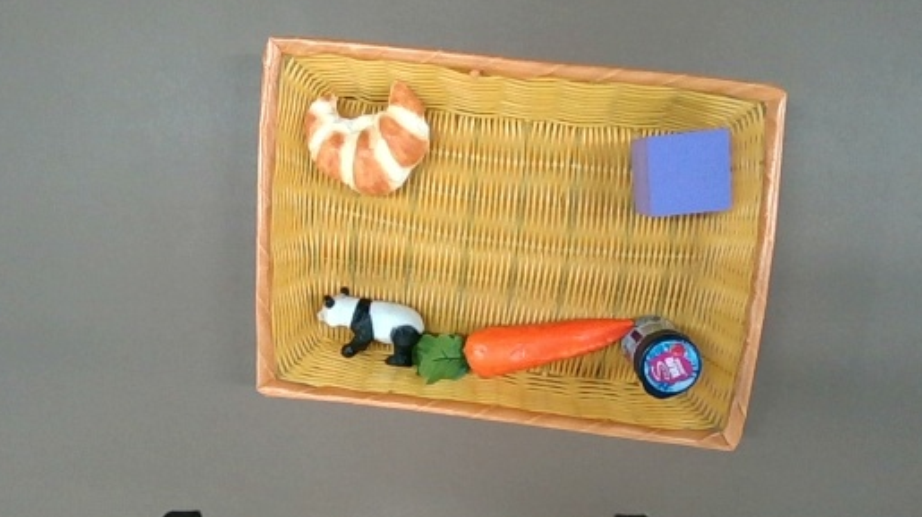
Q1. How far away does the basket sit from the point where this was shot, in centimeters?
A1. approximately 60.0 cm

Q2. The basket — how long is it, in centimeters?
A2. approximately 40.2 cm

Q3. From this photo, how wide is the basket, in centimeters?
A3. approximately 28.4 cm

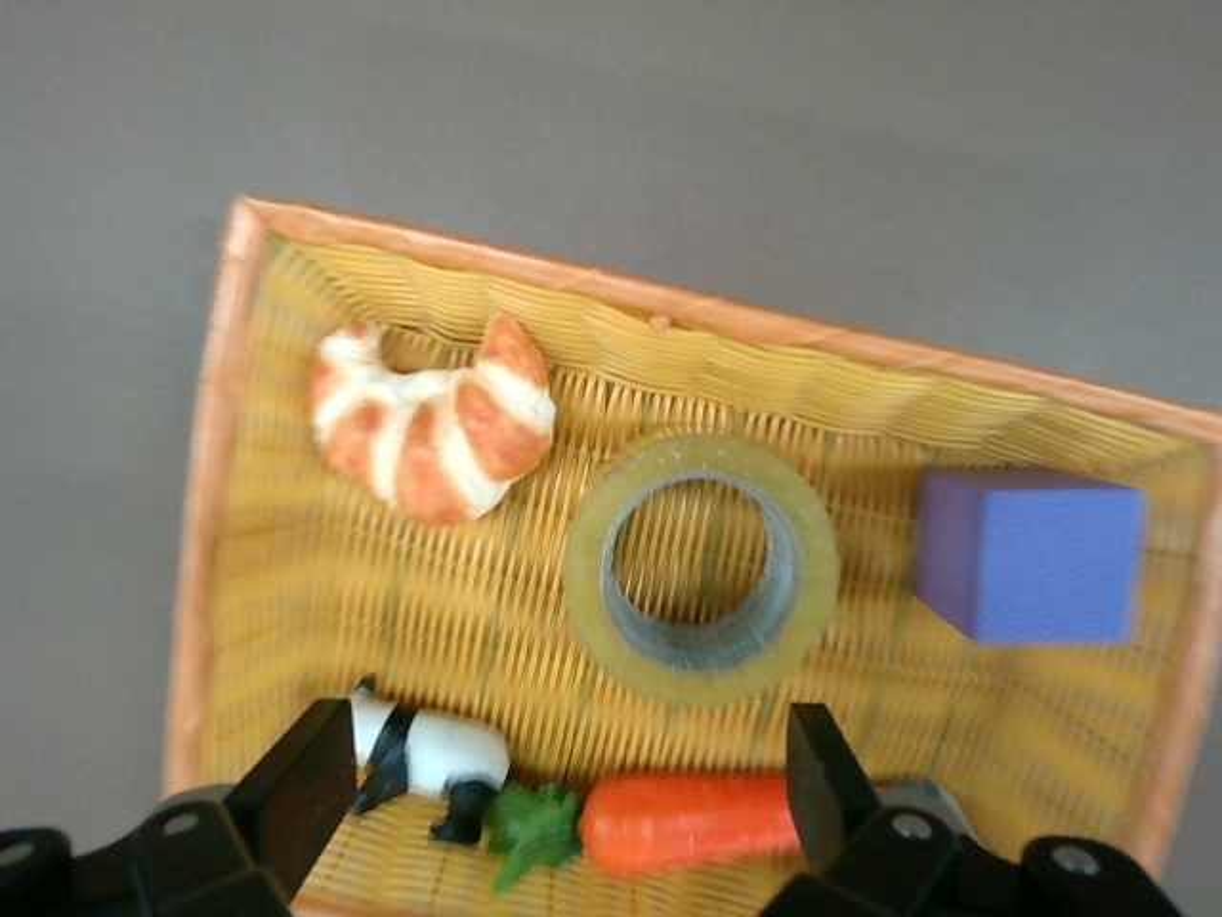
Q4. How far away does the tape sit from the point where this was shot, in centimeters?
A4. approximately 30.9 cm

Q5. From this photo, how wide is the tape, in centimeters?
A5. approximately 11.0 cm

